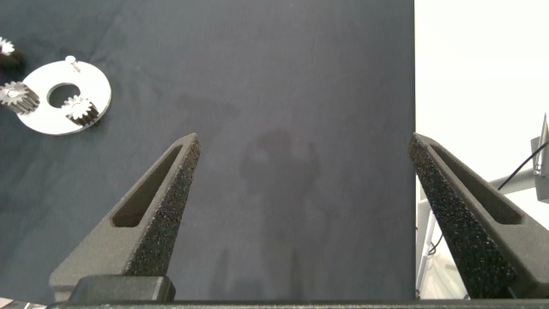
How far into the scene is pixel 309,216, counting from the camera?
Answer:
Approximately 44.9 centimeters.
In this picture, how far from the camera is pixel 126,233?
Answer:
Somewhere near 7.5 centimeters.
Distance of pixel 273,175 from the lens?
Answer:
Depth: 46.6 centimeters.
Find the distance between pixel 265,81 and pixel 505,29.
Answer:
It's about 71.7 centimeters.
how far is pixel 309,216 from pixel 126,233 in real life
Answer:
Straight line: 39.3 centimeters.
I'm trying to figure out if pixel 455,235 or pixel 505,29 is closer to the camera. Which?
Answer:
Pixel 455,235.
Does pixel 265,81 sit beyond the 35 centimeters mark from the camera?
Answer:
yes
